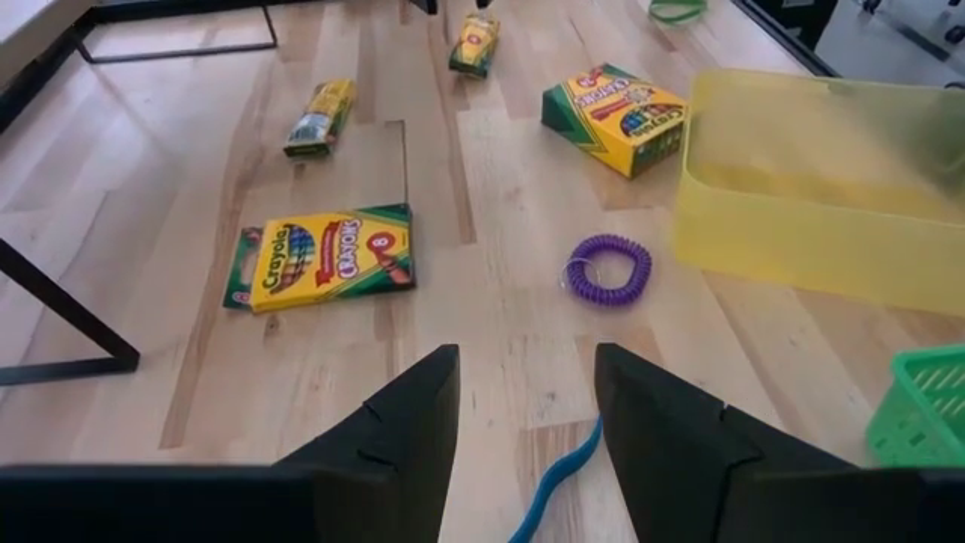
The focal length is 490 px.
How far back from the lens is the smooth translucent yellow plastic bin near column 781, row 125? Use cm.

33.4 cm

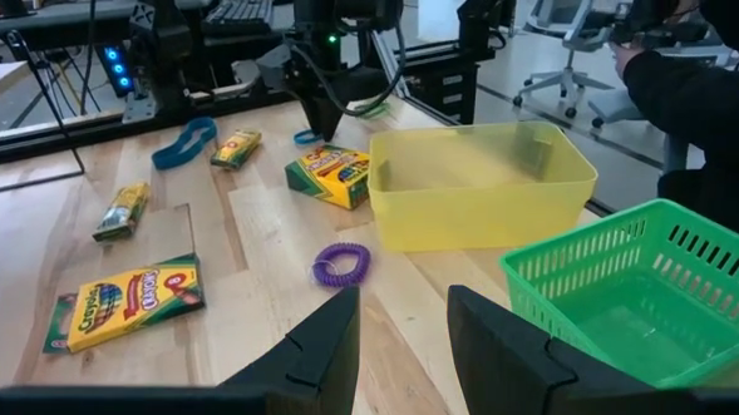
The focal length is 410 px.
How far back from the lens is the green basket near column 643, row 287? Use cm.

31.1 cm

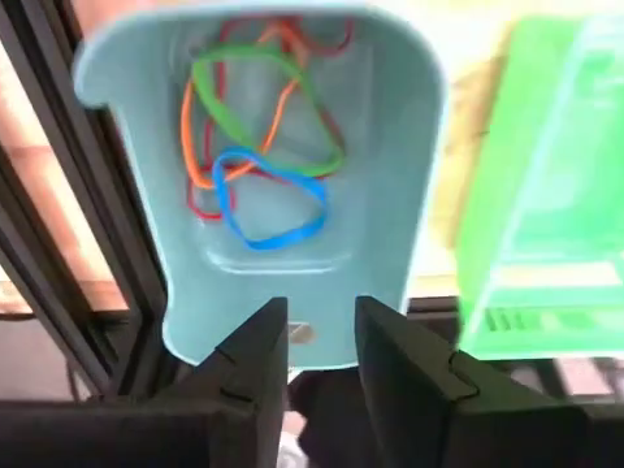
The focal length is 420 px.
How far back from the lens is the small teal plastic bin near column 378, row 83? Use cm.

16.6 cm

